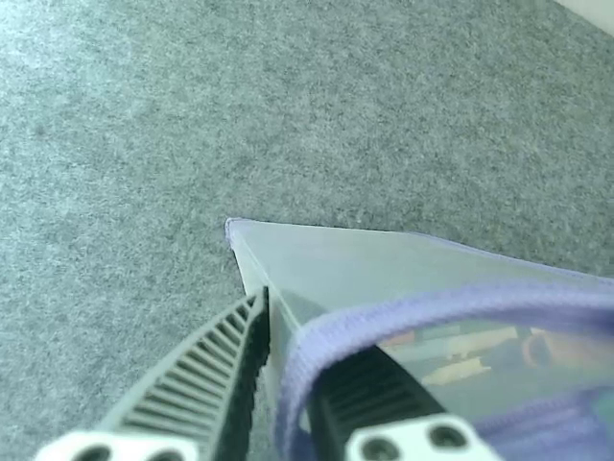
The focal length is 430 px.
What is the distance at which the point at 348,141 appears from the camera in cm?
31.7

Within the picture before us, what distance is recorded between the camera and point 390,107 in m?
0.33

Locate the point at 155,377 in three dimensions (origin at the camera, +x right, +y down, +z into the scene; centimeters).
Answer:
(-3.3, 3.2, 9.6)

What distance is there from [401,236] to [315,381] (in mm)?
216

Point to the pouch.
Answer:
(413,279)

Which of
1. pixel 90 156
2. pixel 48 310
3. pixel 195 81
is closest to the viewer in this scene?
pixel 48 310

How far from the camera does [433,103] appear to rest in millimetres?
341

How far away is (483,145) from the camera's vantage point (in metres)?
0.34

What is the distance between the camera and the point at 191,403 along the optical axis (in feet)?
0.29

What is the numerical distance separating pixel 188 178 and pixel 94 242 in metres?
0.07

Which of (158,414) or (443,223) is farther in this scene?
(443,223)

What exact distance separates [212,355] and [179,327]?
170 millimetres

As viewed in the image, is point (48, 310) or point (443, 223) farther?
point (443, 223)

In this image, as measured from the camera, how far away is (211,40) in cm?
31.0

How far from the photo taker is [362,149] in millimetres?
318

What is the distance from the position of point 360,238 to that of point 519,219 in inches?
5.64

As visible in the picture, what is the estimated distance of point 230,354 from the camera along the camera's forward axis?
108 mm

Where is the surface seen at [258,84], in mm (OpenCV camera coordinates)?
(-33, -105, 310)
